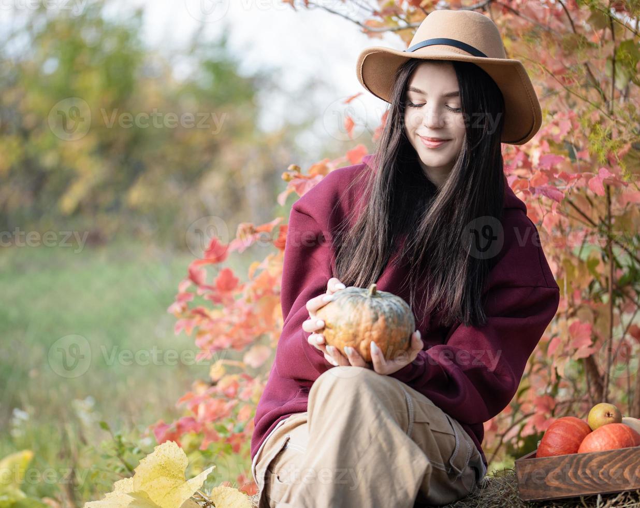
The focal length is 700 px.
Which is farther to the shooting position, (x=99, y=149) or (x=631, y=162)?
(x=99, y=149)

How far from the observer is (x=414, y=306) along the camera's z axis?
2291mm

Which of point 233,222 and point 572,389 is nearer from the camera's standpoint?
point 572,389

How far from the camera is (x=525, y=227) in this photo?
237 centimetres

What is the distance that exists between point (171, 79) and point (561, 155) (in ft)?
38.5

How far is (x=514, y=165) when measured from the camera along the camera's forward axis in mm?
2805

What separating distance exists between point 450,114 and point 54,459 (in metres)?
3.12

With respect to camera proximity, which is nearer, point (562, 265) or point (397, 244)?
point (397, 244)

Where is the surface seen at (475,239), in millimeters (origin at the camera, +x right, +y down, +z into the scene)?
(505, -46, 2275)

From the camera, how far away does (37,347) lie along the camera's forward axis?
614 cm

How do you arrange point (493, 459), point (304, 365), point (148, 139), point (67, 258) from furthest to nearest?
point (148, 139), point (67, 258), point (493, 459), point (304, 365)

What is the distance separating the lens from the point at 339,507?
5.62ft

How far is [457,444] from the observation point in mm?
2021

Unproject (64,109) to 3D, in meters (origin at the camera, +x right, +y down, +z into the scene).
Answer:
(-4.33, -2.45, 11.84)

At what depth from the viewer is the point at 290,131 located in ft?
36.3

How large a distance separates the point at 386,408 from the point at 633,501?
2.38ft

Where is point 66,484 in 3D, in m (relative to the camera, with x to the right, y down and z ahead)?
(-1.23, 1.12, 3.38)

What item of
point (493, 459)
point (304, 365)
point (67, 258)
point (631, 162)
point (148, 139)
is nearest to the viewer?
point (304, 365)

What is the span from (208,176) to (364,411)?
433 inches

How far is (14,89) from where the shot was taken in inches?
447

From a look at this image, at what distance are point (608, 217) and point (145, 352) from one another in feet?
14.3

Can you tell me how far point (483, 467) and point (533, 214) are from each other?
1.12 meters

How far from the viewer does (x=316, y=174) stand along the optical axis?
301 cm
